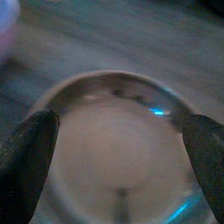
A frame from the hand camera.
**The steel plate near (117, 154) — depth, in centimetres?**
16.8 centimetres.

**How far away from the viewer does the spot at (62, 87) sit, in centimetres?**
19.4 centimetres.

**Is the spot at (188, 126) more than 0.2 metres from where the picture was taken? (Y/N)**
N.

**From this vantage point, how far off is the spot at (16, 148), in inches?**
2.4 inches.

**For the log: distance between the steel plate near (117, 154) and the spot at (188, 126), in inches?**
3.5 inches.

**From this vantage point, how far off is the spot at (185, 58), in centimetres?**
27.3 centimetres.

